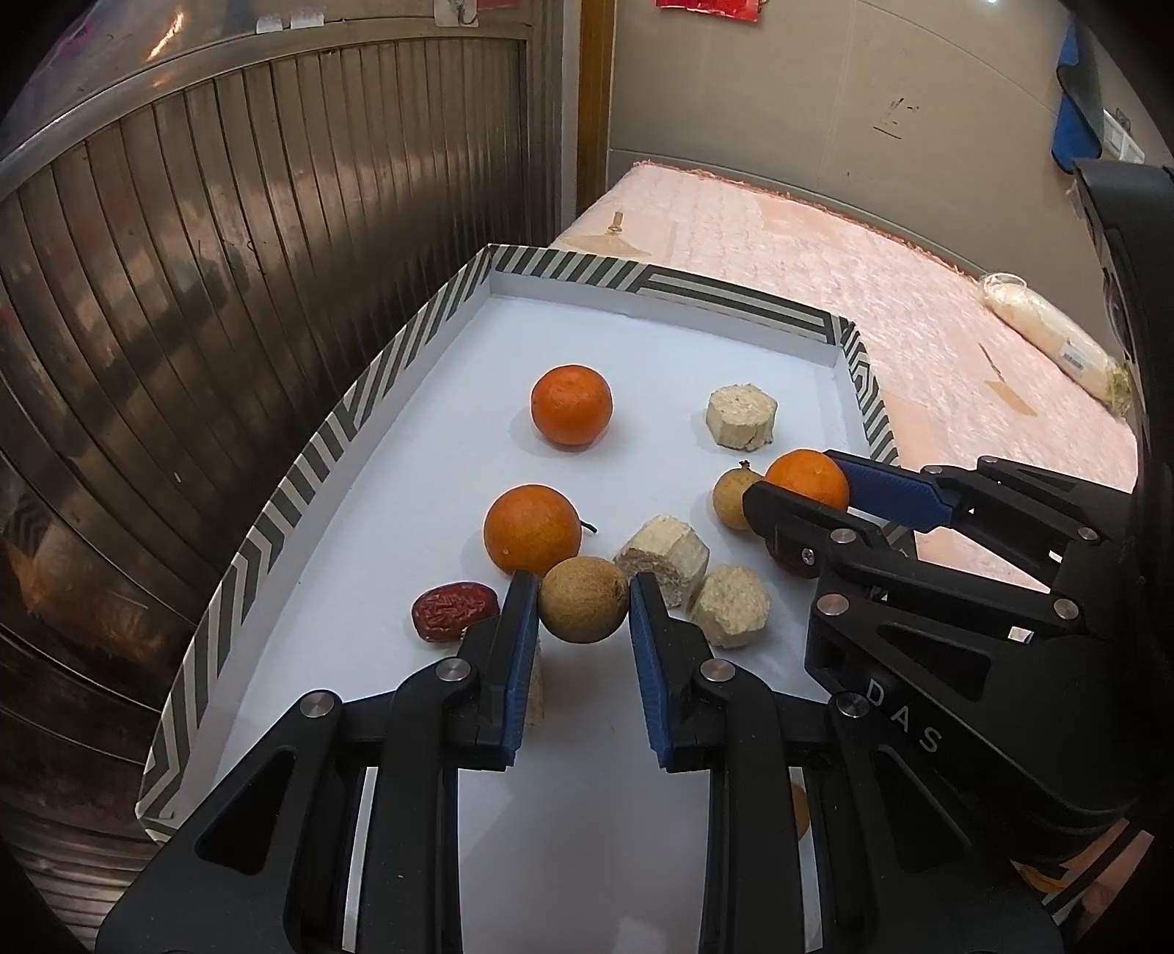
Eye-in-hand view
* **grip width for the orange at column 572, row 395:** 3 cm
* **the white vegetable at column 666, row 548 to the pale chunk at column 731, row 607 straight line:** 3 cm
